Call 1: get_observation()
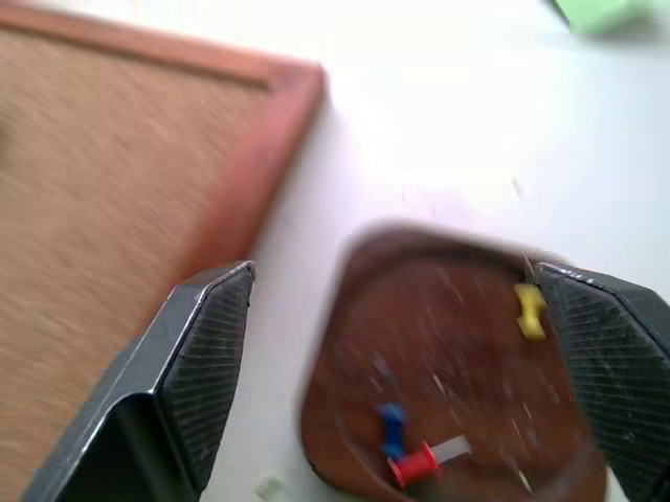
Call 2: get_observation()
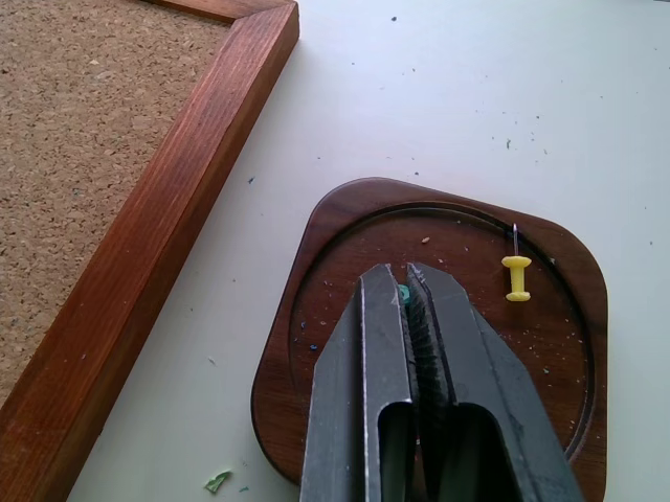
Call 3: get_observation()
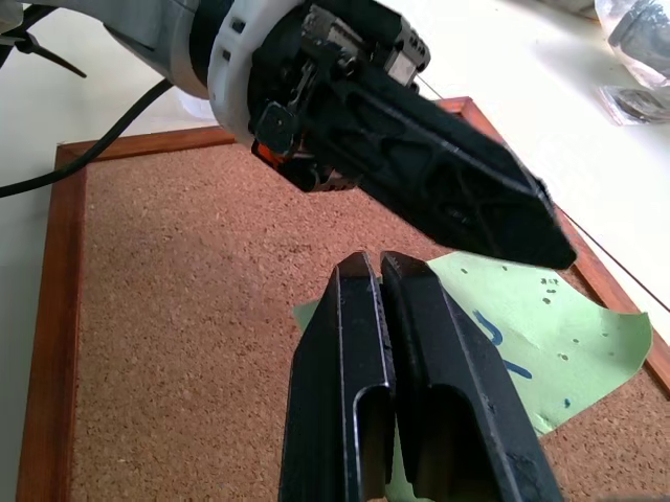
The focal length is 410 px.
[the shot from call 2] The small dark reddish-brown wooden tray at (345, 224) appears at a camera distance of 131 millimeters.
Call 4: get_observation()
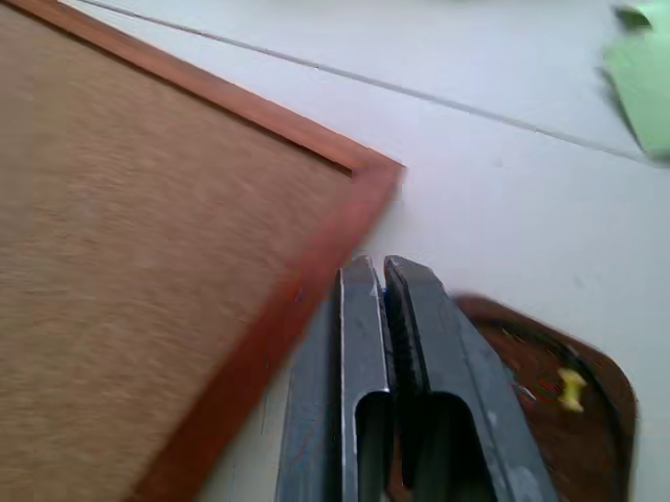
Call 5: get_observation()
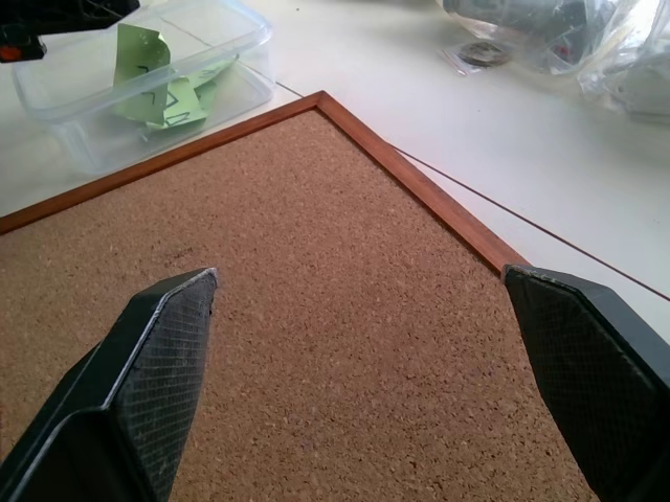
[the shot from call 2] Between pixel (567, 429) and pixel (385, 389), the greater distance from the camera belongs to pixel (567, 429).
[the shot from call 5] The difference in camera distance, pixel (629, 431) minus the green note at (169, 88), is -287 millimeters.
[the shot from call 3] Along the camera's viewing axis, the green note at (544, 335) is 209 millimeters out.
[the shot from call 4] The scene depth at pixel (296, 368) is 65 millimeters.
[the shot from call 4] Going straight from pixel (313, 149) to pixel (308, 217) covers 43 millimeters.
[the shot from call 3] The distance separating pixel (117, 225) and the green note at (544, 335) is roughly 235 millimeters.
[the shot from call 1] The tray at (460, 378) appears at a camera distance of 134 millimeters.
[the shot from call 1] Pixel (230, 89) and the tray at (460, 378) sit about 148 millimeters from each other.
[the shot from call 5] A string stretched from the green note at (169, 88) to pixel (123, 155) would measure 70 millimeters.
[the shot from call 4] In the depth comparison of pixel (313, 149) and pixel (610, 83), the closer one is pixel (313, 149).
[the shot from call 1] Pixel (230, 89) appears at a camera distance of 179 millimeters.
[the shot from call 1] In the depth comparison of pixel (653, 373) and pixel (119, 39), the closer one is pixel (653, 373).
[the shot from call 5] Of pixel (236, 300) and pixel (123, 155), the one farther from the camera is pixel (123, 155).
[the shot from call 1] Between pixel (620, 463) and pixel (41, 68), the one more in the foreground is pixel (620, 463).
